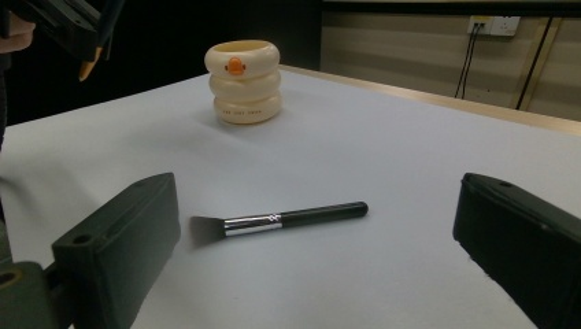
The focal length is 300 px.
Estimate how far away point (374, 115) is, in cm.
41.7
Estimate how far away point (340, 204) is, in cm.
24.7
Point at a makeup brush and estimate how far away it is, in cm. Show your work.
Location: (210, 229)
Edge pixels: (192, 231), (363, 215)
Apparent size = sqrt((363 - 192)^2 + (231 - 215)^2) = 172 px
Real size ≈ 14.2 cm
Distance from the camera = focal length * real size / apparent size = 300 * 14.2 / 172 = 24.8 cm
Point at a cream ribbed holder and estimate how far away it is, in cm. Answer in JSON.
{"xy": [240, 62], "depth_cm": 36.3}
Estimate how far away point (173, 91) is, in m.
0.571
